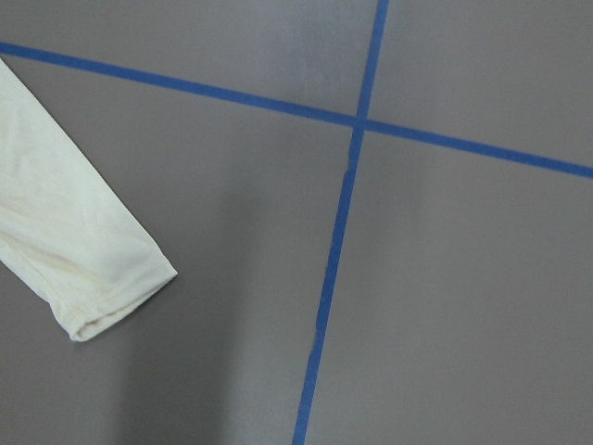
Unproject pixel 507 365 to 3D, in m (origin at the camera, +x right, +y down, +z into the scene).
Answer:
(0.182, 0.125, 0.371)

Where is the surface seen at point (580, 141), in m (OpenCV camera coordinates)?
(0.258, -0.073, 0.390)

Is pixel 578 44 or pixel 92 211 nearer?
pixel 92 211

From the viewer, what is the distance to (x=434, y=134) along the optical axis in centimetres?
38.4

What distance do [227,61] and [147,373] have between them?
0.909 ft

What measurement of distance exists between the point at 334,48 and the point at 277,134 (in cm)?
9.4

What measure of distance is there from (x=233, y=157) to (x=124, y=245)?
0.390 feet

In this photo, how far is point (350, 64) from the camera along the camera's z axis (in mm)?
386

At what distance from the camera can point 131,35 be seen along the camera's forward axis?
380 mm

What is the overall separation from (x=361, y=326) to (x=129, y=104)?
280 mm

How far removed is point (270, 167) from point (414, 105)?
0.142m

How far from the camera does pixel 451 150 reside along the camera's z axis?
384mm

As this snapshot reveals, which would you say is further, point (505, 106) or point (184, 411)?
point (505, 106)

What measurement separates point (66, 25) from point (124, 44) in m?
0.054

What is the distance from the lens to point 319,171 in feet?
1.238

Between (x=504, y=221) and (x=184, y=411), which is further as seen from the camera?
(x=504, y=221)

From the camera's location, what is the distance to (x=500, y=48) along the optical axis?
0.393 m

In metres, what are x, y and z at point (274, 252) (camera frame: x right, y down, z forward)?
(-0.020, 0.027, 0.370)

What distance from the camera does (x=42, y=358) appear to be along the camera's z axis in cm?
35.5

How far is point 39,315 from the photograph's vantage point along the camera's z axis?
1.176 feet

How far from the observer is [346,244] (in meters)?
0.373
